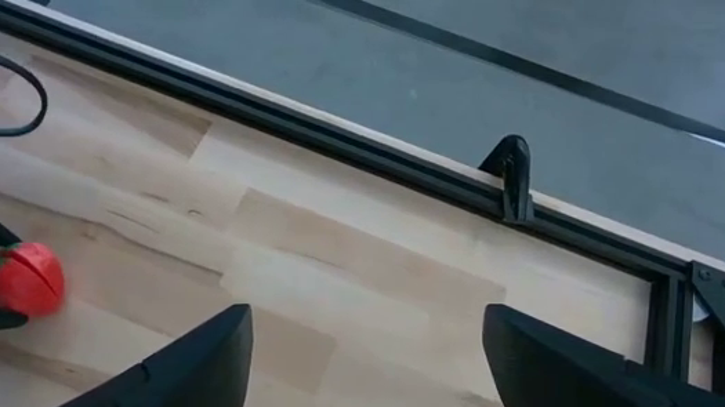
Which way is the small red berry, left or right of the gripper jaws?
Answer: left
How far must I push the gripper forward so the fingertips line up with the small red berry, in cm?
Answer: 17.1
